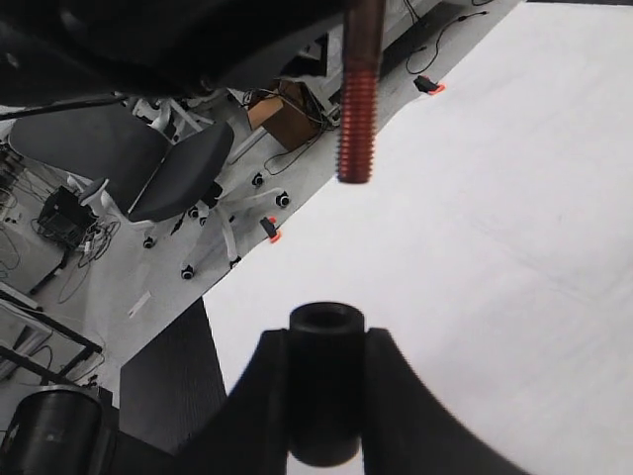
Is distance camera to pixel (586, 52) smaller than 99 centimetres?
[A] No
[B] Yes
[B] Yes
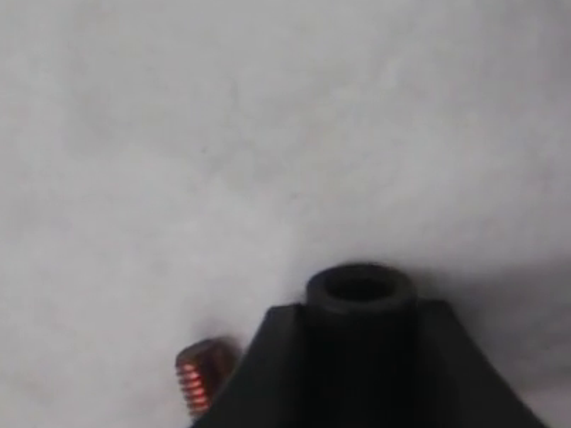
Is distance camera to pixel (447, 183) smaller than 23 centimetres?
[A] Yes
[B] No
[A] Yes
